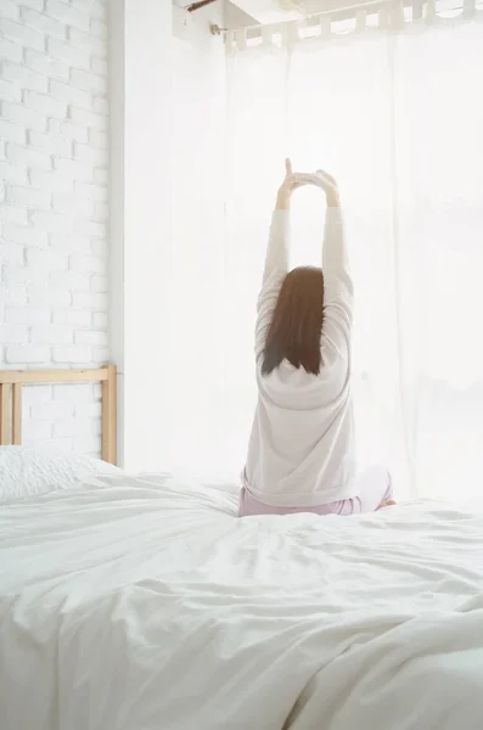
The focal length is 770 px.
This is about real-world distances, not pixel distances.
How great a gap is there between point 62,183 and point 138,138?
1.25ft

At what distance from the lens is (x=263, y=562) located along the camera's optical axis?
128 cm

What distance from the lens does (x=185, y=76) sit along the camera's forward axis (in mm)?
3330

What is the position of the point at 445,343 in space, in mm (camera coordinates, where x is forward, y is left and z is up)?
(2863, -756, 79)

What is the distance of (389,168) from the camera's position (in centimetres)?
300

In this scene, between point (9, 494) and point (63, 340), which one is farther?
point (63, 340)

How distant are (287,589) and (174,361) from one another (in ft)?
7.29

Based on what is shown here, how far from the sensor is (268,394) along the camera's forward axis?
189 cm

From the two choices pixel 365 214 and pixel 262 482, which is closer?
pixel 262 482

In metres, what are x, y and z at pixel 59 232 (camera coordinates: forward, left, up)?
(2.65, 0.62, 0.45)

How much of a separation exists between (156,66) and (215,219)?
0.74m

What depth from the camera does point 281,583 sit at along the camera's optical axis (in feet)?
3.77

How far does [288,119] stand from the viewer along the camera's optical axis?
3.20m

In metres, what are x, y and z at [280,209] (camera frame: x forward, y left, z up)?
(2.17, -0.11, 0.43)

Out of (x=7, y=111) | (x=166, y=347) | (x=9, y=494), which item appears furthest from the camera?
(x=166, y=347)

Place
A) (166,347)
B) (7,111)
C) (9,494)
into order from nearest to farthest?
(9,494) < (7,111) < (166,347)

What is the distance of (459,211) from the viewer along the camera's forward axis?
113 inches

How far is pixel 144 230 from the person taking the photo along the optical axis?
2.90m

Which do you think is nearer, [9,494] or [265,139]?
[9,494]

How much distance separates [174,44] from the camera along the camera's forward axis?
129 inches

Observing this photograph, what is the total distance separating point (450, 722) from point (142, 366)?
2.21 m

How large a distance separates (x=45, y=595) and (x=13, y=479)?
78 centimetres

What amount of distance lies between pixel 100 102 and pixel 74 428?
1.19 m
